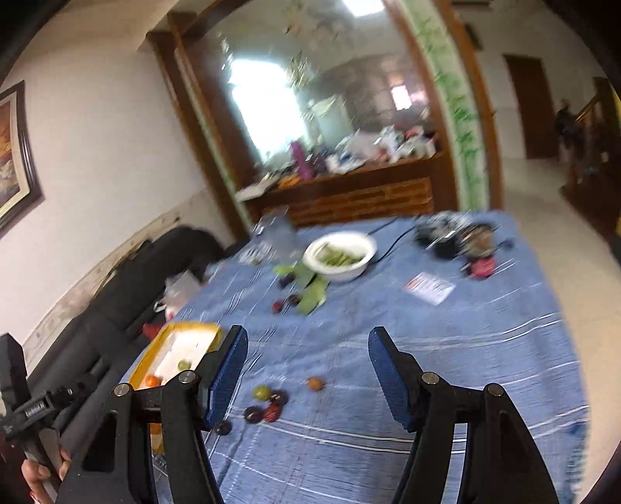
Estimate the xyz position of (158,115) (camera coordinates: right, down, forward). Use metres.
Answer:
(-1.152, -1.184, 1.299)

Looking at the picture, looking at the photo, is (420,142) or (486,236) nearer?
(486,236)

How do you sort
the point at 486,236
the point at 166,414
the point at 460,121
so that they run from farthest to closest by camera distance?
the point at 460,121, the point at 486,236, the point at 166,414

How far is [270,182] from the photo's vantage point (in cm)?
133.6

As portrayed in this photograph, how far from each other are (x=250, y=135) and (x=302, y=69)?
59.0 centimetres

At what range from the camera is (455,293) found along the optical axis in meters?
0.366

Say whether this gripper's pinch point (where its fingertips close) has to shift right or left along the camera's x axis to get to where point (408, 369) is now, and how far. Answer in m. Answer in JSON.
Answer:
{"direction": "right", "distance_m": 0.037}

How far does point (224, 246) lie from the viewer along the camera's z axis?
72.88 inches

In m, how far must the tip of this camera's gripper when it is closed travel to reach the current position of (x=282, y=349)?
0.302

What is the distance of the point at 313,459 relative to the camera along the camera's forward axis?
225mm

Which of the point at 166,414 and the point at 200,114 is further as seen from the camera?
the point at 200,114

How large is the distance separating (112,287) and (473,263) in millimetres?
1518

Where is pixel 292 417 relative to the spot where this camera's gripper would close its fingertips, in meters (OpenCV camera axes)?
(-0.022, 0.176, 0.160)

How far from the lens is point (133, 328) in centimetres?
96.9

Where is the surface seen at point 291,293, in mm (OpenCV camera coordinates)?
(-36, 59, 546)

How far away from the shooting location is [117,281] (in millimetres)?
1023

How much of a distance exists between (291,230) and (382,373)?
21.01 inches

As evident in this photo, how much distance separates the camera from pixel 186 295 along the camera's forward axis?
91.7 cm

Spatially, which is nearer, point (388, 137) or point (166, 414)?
point (166, 414)

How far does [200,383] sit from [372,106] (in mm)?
1372

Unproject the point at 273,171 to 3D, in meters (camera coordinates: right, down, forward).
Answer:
(-0.222, -0.633, 1.471)

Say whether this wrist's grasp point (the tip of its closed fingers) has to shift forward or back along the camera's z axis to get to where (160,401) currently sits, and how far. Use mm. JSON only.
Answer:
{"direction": "back", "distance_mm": 66}

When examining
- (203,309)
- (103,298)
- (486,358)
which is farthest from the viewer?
(103,298)

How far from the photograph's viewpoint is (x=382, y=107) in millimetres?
1012

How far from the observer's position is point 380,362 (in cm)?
9.6

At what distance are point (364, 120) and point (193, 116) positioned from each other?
119.8 centimetres

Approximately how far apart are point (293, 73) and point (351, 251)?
120.9 centimetres
